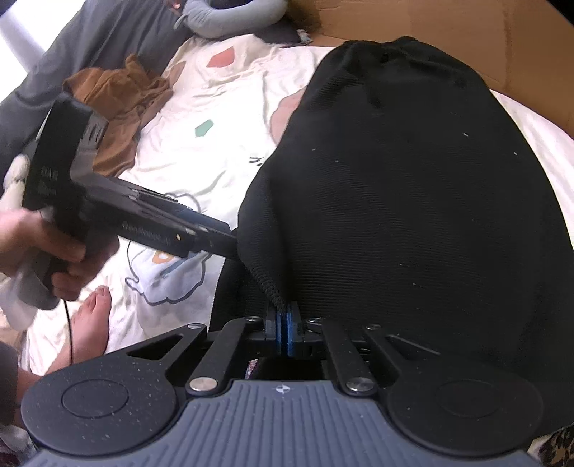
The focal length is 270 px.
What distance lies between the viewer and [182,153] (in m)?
0.378

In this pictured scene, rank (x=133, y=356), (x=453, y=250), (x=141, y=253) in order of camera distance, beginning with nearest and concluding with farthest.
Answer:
1. (x=133, y=356)
2. (x=453, y=250)
3. (x=141, y=253)

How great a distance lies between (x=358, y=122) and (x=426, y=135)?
7.9 cm

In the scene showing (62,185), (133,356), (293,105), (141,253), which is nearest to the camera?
(133,356)

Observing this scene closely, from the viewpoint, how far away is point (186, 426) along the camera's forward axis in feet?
0.132

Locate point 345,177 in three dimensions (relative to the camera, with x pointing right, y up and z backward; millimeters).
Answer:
(54, 62, -238)

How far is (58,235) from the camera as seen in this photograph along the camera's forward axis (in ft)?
0.502

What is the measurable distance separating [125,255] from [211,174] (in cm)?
15.7

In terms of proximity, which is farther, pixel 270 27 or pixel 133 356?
pixel 270 27

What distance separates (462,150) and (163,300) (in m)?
0.343

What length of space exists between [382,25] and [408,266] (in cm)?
49.0

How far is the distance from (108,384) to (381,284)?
0.177 meters

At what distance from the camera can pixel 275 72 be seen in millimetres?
421

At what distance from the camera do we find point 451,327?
0.138 meters

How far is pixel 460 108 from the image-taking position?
0.232 m

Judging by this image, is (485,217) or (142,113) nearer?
(485,217)

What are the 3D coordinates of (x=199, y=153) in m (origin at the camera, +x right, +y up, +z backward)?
(-0.126, 0.131, -0.357)

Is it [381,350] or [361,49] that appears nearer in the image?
[381,350]

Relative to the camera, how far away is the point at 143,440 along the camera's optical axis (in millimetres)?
34

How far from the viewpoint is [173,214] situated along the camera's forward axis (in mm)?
220

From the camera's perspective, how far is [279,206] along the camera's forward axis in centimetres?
24.2

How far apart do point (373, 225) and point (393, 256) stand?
0.032m

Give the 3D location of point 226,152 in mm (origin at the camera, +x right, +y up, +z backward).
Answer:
(-80, 122, -333)
